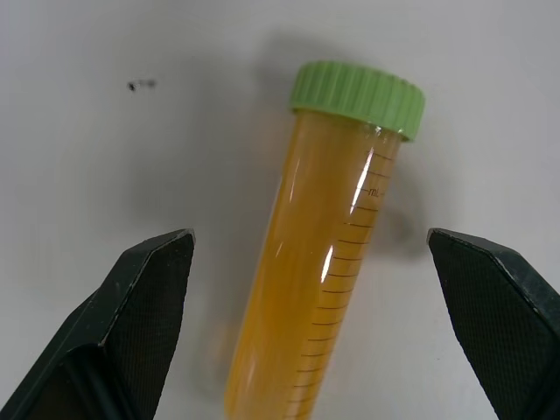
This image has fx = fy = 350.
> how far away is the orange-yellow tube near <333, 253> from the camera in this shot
91 millimetres
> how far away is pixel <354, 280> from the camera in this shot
99 millimetres
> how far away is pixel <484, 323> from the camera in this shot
74 millimetres
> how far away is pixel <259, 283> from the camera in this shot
99 millimetres
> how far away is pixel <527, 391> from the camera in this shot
62 millimetres
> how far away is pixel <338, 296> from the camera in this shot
96 millimetres
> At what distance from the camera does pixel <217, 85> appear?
108 millimetres
